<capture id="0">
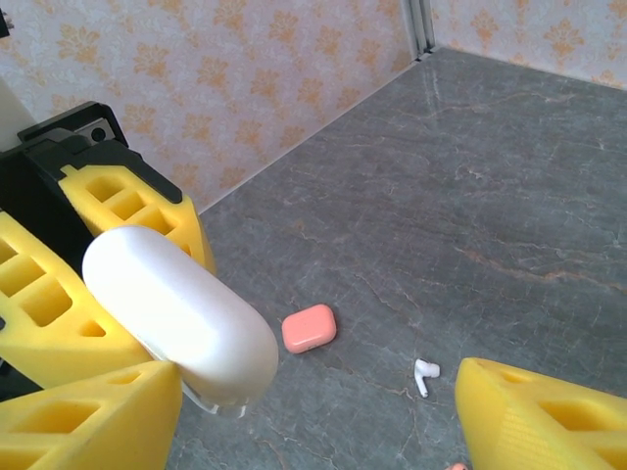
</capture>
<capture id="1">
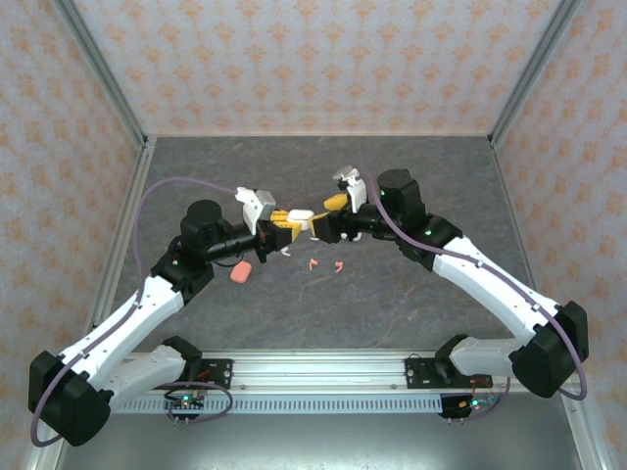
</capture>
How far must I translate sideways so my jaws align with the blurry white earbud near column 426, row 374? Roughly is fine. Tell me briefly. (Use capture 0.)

Maybe 10 centimeters to the right.

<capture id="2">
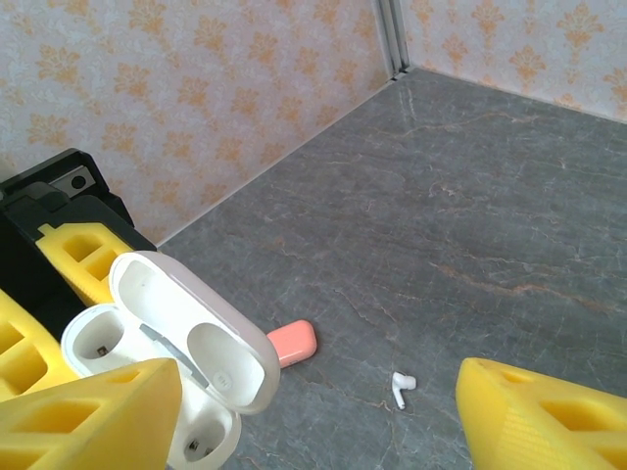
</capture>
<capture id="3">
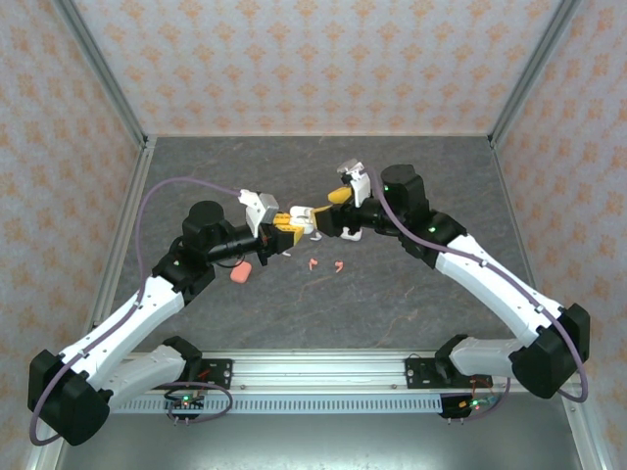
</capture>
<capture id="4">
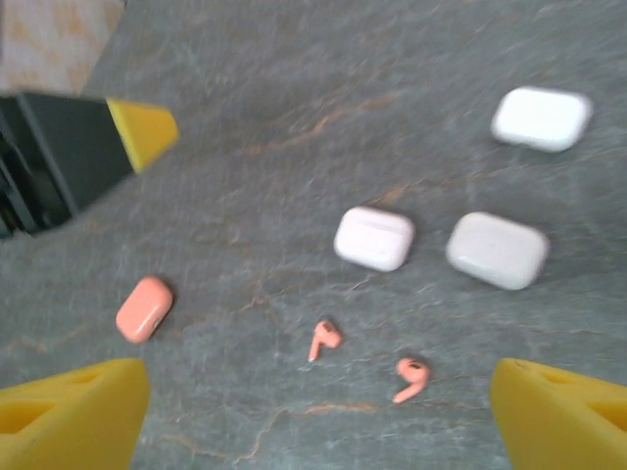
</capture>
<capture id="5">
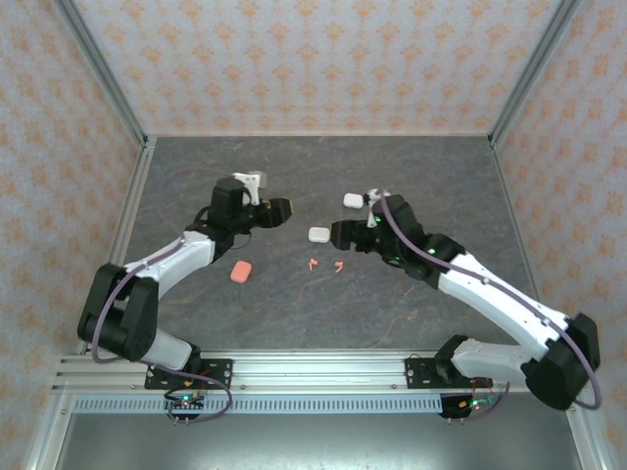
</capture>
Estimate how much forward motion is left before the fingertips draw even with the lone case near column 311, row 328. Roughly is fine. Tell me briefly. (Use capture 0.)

25 centimeters ahead.

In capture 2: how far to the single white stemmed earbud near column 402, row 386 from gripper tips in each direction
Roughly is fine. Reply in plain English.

Should be 8 centimeters to the right, 22 centimeters down and 19 centimeters forward.

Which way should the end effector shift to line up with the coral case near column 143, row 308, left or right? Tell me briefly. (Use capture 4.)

Looks like left.

